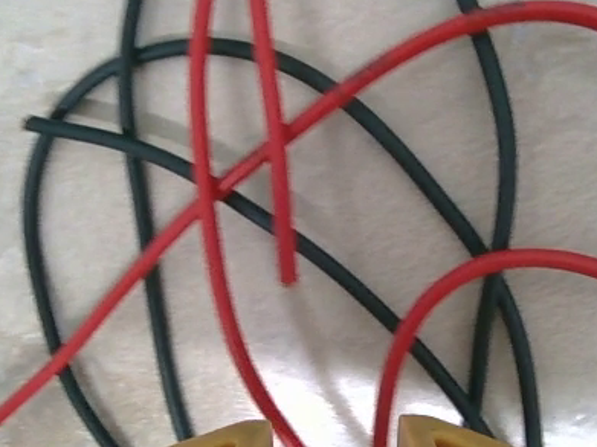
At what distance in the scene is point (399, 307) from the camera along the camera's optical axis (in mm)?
113

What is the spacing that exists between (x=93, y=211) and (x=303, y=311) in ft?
0.161

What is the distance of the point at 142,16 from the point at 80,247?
50 mm

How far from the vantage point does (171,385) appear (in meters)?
0.128

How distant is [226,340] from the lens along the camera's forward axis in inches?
4.55

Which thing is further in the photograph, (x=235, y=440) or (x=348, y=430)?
(x=348, y=430)

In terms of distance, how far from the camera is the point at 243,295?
0.122 m

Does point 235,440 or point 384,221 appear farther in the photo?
point 384,221

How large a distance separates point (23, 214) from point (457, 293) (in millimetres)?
91

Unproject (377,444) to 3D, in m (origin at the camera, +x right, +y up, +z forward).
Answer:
(0.016, -0.043, 0.116)

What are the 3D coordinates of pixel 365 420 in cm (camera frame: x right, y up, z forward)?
(1.3, -3.9, 11.9)

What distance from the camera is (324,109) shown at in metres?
0.106

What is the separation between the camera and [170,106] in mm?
119

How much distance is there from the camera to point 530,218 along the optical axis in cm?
10.3

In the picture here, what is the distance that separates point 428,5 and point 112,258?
8.1 cm

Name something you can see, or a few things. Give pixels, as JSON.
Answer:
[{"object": "red cable", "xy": [435, 296]}, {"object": "black cable", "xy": [141, 206]}]

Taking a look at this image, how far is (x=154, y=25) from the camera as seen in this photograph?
11.7 centimetres

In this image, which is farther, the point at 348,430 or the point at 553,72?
the point at 348,430
